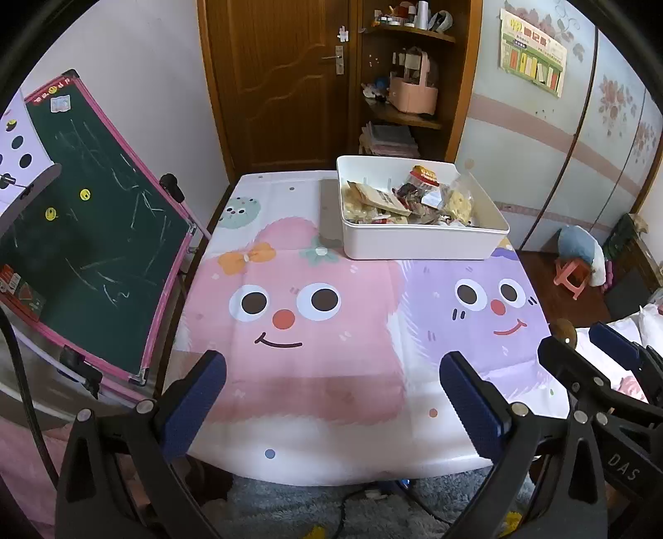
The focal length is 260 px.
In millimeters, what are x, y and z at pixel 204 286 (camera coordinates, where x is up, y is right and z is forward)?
(-9, -223, 416)

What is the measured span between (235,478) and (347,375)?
0.210 m

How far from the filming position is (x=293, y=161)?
1602mm

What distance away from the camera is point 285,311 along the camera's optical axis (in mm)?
386

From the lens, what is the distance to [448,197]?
470 mm

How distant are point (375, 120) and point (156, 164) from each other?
1243mm

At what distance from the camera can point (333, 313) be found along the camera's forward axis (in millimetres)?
383

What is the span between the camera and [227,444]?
0.261 meters

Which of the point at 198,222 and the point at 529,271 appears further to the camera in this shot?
the point at 529,271

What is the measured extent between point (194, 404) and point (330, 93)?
5.377ft

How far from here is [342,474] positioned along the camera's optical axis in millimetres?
242

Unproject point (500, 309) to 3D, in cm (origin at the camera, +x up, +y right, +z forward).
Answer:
(-4.9, 30.4, 37.8)

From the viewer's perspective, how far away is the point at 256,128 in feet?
4.562

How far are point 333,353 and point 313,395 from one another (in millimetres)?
67

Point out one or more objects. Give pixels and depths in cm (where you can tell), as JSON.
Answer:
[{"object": "white plastic bin", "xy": [418, 244], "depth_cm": 40.7}, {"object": "cartoon-face cloth", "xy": [315, 331], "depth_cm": 36.4}, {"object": "green chalkboard", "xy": [95, 232]}, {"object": "wooden door", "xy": [281, 79], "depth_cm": 113.5}]

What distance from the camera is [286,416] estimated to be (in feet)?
0.949

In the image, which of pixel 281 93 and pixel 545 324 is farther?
pixel 281 93

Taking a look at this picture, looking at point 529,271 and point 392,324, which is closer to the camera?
point 392,324
